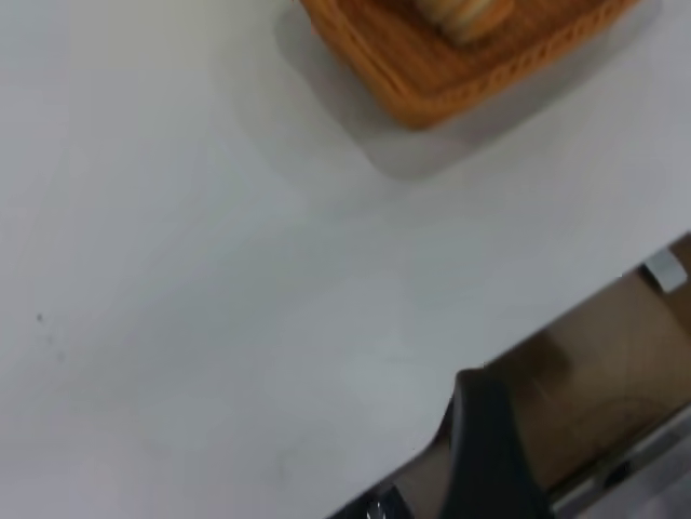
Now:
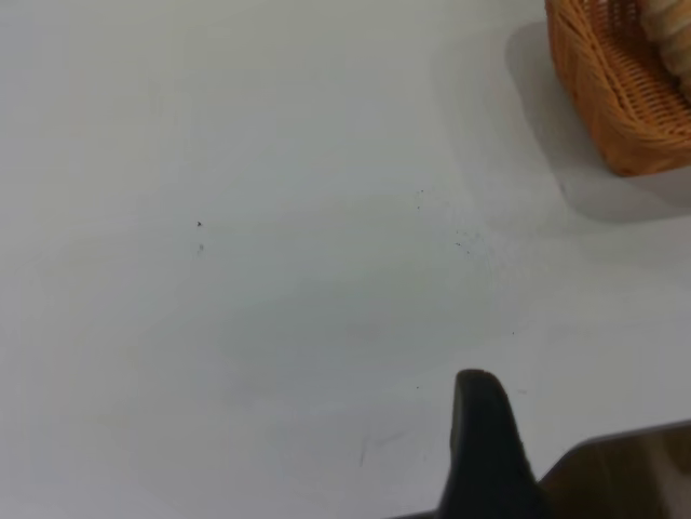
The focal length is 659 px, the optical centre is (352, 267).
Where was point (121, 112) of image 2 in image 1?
out of view
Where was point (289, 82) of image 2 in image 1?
[78, 138]
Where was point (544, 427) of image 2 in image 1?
[425, 386]
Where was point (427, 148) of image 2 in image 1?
[238, 163]
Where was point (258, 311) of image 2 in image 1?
[137, 382]
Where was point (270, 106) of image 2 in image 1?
[67, 170]
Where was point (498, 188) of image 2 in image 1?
[317, 181]
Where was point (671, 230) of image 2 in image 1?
[474, 169]
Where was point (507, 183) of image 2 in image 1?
[323, 172]
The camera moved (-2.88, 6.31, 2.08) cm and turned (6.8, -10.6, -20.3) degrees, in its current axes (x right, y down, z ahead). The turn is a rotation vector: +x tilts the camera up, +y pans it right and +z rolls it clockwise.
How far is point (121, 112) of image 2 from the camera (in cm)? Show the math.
Match in image 1: out of view, so can't triangulate
Depth by eye ≈ 54.7 cm
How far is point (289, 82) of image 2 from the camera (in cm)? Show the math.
Match in image 1: (78, 138)
Lens distortion: small
Without the rotation = (78, 138) rotated by (-6.8, 10.6, 20.3) degrees = (257, 161)
Disparity in y = 161 - 82 = 79 px
Pixels from centre = 161 - 267 = -106 px
Depth = (focal length · move down - pixels from centre · move ahead) / disparity = (659 · 6.31 - (-106) · 2.08) / 79 = (4158.29 - (-220.48)) / 79 = 4378.77 / 79 = 55.4 cm
